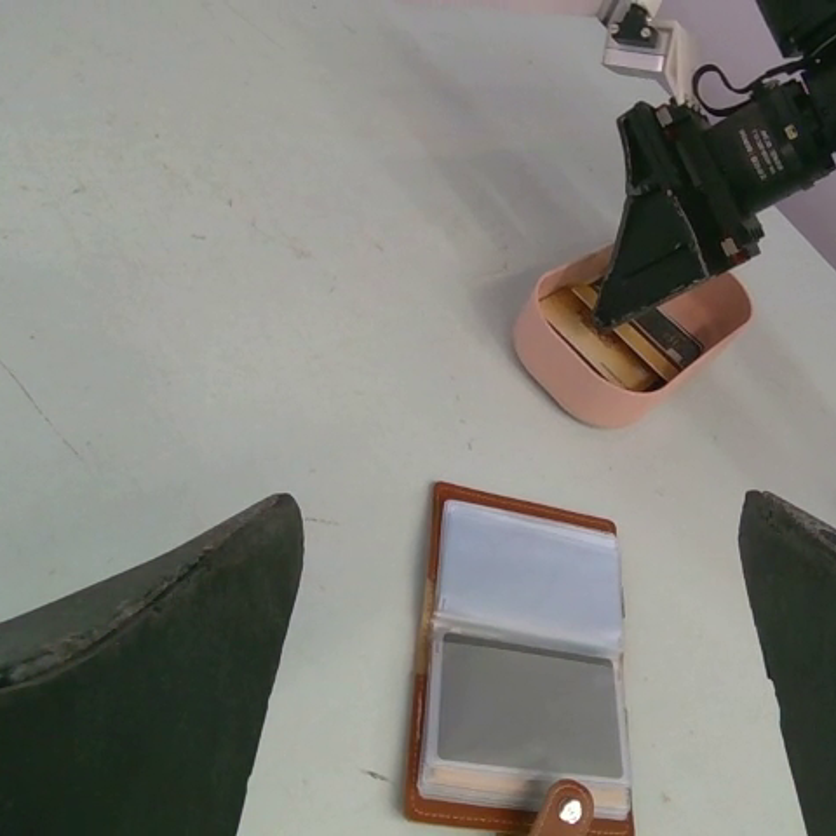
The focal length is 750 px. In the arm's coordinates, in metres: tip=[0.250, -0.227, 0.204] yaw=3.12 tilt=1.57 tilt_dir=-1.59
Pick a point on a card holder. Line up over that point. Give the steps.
Card holder: pixel (516, 695)
Where the gripper would land: (317, 765)
Offset right in the image ~ 0.078 m
Offset up in the image ~ 0.035 m
Image right, in the arm's axes = (cos(yaw), sin(yaw)) = (cos(3.12), sin(3.12)) = (-1.000, 0.022)
Image up, in the arm's axes = (-sin(yaw), cos(yaw)) = (-0.022, -1.000)
Move = offset right * image right + offset up * image up = 0.078 * (-1.000, 0.022) + 0.035 * (-0.022, -1.000) = (-0.079, -0.033) m
Goal = tip + move = (0.250, -0.227) + (-0.079, -0.033) = (0.171, -0.260) m
Length of the move = sqrt((-0.079)**2 + (-0.033)**2) = 0.086 m
Lined up before moving (within 0.02 m)? 0.086 >= 0.02, so no
